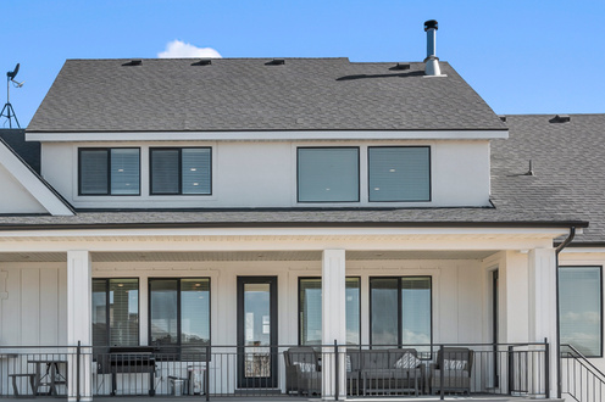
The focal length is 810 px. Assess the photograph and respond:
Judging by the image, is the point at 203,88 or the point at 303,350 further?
the point at 203,88

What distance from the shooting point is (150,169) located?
1573 cm

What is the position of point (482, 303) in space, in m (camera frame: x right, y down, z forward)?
(3.44, 2.00, 16.04)

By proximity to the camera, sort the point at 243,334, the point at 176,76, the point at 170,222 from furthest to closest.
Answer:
the point at 176,76 > the point at 243,334 > the point at 170,222

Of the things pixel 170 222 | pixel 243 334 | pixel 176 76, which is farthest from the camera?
pixel 176 76

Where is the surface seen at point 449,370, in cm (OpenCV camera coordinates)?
(258, 303, 1460)

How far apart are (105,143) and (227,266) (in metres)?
3.39

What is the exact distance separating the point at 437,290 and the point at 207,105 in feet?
19.4

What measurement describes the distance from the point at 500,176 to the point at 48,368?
998cm

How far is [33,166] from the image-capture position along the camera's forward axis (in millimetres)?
16413

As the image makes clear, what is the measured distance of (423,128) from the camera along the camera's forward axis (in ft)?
52.5

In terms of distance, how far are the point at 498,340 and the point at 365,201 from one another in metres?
3.56

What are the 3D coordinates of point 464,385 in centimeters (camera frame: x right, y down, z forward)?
(283, 327, 1453)

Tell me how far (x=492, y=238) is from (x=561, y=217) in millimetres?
1641

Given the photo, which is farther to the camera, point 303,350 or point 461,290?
point 461,290

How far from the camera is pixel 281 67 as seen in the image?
1891 cm

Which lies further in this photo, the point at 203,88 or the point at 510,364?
the point at 203,88

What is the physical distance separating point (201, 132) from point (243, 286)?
310 centimetres

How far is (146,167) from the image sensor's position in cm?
1573

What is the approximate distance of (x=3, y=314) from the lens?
1507 cm

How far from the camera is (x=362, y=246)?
1378 cm

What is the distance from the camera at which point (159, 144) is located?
1577cm

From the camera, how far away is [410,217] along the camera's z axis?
14.0 meters
